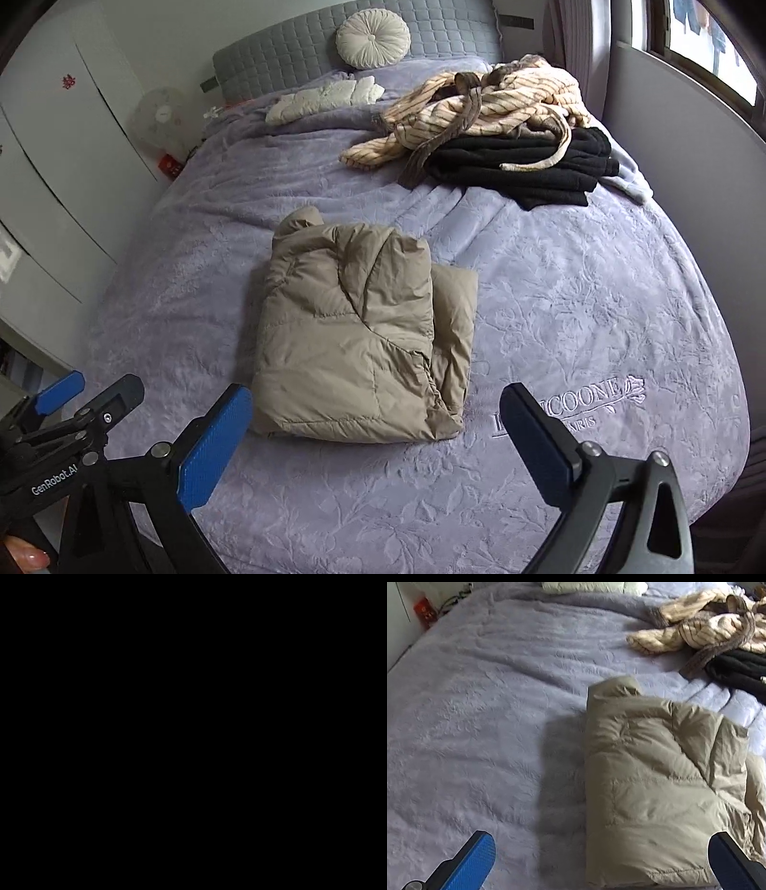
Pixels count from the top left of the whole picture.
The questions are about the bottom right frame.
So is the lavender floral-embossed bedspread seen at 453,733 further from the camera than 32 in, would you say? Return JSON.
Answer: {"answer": false}
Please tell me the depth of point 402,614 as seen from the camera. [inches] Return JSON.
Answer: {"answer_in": 62.7}
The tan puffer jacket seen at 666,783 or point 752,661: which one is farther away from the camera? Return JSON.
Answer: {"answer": "point 752,661"}
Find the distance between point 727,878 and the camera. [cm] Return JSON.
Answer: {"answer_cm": 7.8}
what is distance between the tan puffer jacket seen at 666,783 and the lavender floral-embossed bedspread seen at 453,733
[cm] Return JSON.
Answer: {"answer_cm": 49.7}
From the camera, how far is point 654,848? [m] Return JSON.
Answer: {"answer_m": 0.275}
